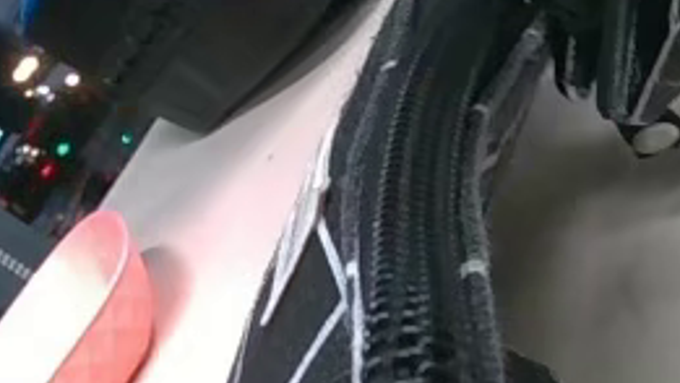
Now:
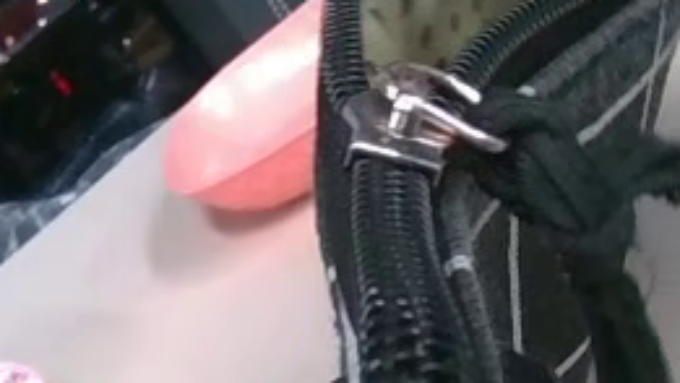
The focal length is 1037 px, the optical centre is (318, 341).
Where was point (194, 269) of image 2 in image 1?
out of view
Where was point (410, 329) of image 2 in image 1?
on the gripper
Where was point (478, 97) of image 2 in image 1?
moved
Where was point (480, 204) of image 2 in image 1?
on the gripper
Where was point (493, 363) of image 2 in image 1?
on the gripper
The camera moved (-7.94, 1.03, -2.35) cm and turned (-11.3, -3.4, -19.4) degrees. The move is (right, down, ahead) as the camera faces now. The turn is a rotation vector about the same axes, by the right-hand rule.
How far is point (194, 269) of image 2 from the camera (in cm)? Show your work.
Match in image 1: out of view, so can't triangulate
Estimated depth ≈ 44.1 cm
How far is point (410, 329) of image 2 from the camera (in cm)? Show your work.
Match in image 1: it moves with the camera, so can't triangulate
Estimated depth ≈ 7.3 cm
